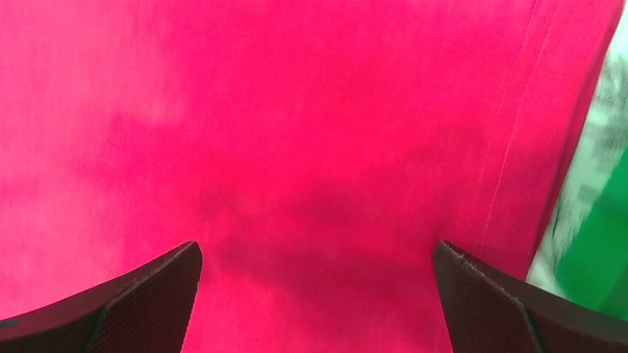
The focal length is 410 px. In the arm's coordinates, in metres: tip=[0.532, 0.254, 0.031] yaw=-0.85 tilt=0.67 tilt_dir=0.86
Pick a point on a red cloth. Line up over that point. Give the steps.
Red cloth: at (316, 109)
Going straight down, the gripper lands at: (319, 241)
Gap right in the image ≈ -0.001 m
Gap up in the image ≈ 0.050 m
Image right, in the arm's axes = (cos(yaw), sin(yaw)) = (cos(-0.85), sin(-0.85)) = (0.660, -0.751)
Image up, in the arm's axes = (-sin(yaw), cos(yaw)) = (0.751, 0.660)
Move = gap right × image right + gap up × image up = -0.001 × (0.660, -0.751) + 0.050 × (0.751, 0.660) = (0.037, 0.034) m
Target = tip + move = (0.532, 0.254) + (0.037, 0.034) = (0.569, 0.288) m
Length of the move = √(0.037² + 0.034²) = 0.050 m
Already lined up (within 0.02 m)? 0.050 ≥ 0.02, so no
